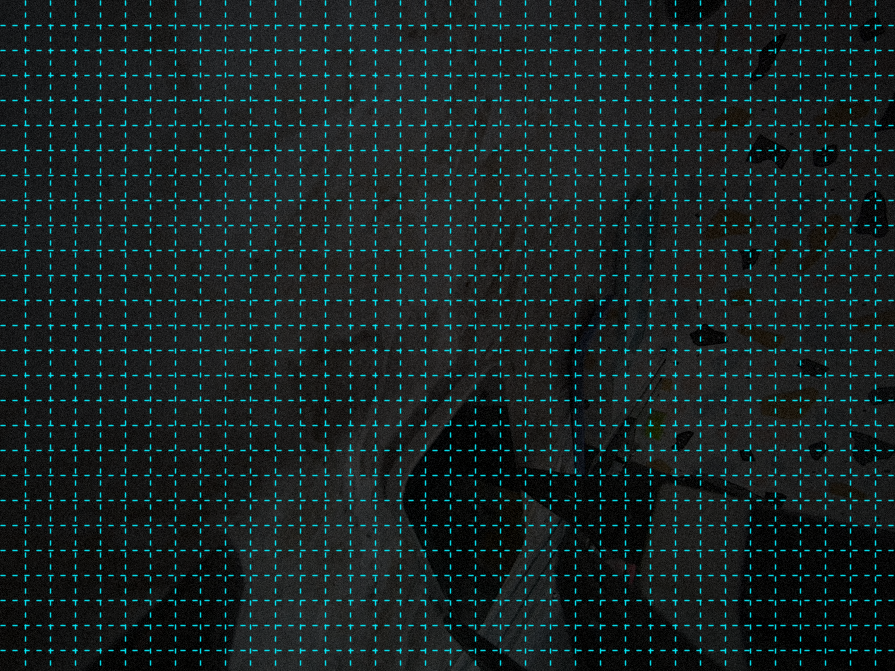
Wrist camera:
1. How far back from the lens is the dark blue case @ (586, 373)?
26.7 centimetres
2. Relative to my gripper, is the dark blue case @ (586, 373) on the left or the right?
Right
